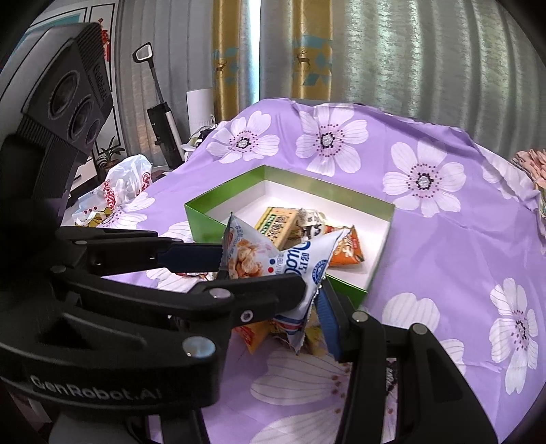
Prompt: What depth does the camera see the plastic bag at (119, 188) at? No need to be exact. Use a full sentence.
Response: Along the camera's viewing axis, the plastic bag at (119, 188) is 0.66 m out.

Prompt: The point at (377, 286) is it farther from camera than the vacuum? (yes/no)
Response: no

